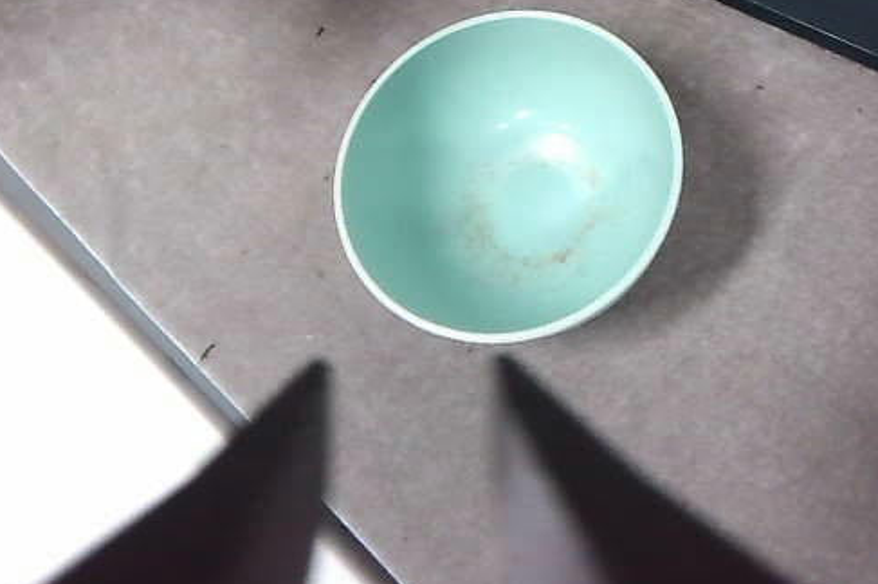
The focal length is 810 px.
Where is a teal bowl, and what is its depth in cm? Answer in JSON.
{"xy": [507, 186], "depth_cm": 33.0}
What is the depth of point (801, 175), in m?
0.293
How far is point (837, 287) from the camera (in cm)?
27.6
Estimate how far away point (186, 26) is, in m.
0.425
